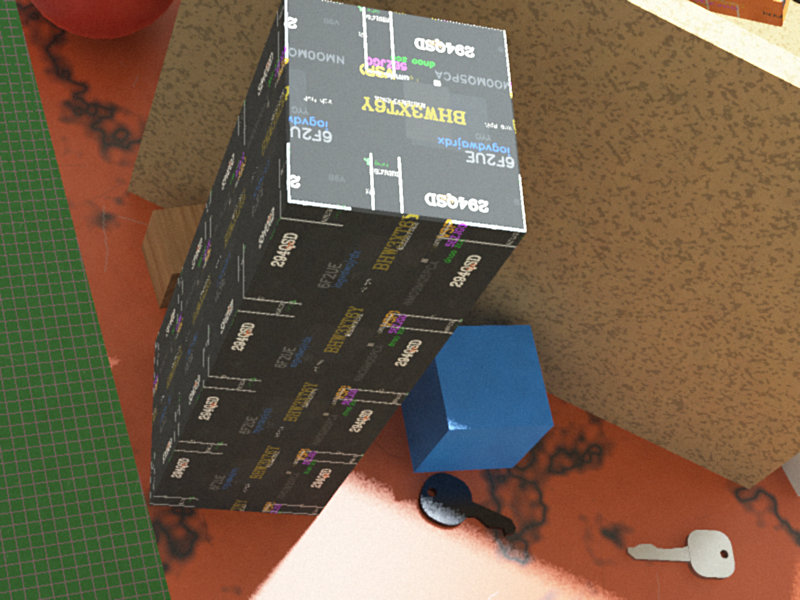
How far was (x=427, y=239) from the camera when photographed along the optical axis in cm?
40.4

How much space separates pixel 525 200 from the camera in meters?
0.551

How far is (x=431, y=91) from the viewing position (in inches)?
16.40

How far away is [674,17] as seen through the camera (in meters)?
0.462

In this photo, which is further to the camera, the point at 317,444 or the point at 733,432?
the point at 733,432

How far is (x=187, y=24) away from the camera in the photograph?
21.06 inches

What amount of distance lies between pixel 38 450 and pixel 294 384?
908 mm

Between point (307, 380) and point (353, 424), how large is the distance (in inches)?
1.53

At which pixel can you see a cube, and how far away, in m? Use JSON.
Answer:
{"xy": [478, 402], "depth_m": 0.581}

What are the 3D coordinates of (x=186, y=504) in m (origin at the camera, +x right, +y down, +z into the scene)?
(-0.081, 0.078, 0.568)

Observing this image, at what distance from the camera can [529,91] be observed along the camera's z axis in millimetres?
505

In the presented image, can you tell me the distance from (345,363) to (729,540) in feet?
0.802

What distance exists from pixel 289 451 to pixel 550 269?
12.8cm

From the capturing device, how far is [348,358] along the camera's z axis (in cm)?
46.5

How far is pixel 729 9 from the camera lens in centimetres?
64.2

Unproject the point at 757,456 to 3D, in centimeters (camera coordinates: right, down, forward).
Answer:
(15.2, 6.7, 63.3)

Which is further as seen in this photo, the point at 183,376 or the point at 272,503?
the point at 272,503
